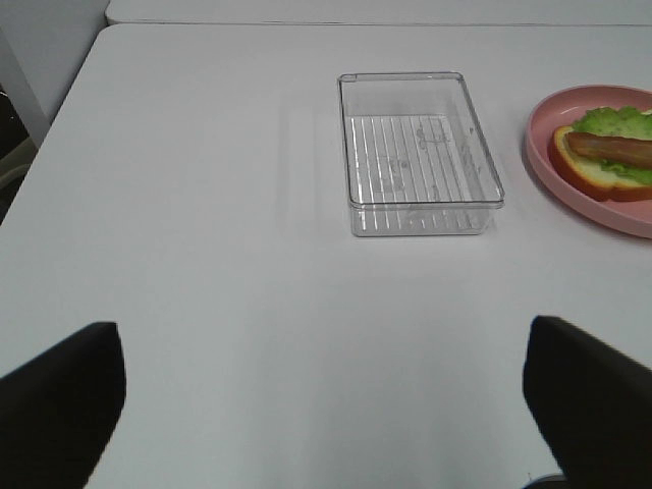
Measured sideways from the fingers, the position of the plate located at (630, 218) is 10.6 in to the right.
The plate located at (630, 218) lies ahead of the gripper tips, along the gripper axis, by 12.1 in.
